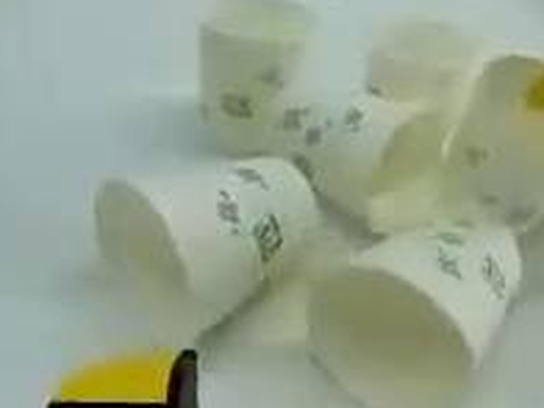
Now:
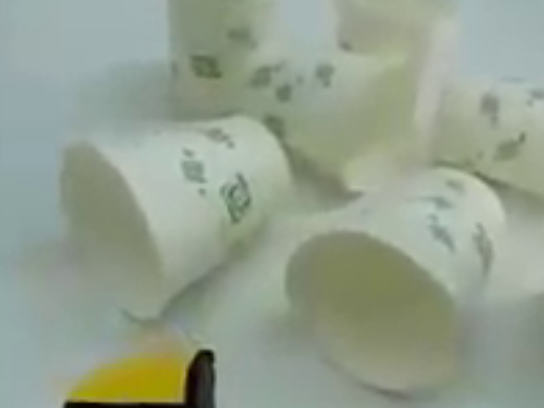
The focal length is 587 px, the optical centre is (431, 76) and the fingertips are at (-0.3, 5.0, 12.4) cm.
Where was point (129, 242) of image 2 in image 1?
[162, 277]
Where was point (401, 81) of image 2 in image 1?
[427, 126]
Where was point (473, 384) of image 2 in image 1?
out of view
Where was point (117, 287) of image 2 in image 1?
[148, 318]
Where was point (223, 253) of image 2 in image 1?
[253, 290]
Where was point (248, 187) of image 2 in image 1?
[279, 228]
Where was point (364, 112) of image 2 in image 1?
[391, 155]
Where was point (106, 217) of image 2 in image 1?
[141, 252]
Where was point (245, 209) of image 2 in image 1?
[275, 249]
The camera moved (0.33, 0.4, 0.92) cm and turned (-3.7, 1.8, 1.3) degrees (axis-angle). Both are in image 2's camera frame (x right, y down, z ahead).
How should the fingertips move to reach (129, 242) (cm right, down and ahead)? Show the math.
Same point in image 1: (162, 277)
Lens distortion: too large to triangulate
Estimated depth ~ 19.2 cm
Right of the camera ~ -11.3 cm
Down from the camera ~ 6.2 cm
From the fingertips = (right, down, depth) - fingertips = (-11.3, 6.2, 19.2) - (-0.3, 5.0, 12.4) = (-11.0, 1.2, 6.8) cm
Between the fingers? no
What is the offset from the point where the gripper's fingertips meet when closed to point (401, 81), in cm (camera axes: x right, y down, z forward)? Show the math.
Same point in image 1: (427, 126)
Lens distortion: small
Without the rotation = (427, 126) rotated by (3.7, -1.8, -1.3) degrees = (409, 88)
Disparity in x = 409 - 401 = 8 px, too small to triangulate
Estimated depth ~ 31.1 cm
Right of the camera = (x - centre x) * depth / focal length = (401 - 431) * 31.1 / 587 = -1.6 cm
Down from the camera = (y - centre y) * depth / focal length = (81 - 76) * 31.1 / 587 = 0.3 cm
From the fingertips = (right, down, depth) - fingertips = (-1.6, 0.3, 31.1) - (-0.3, 5.0, 12.4) = (-1.3, -4.7, 18.7) cm
Between the fingers? no
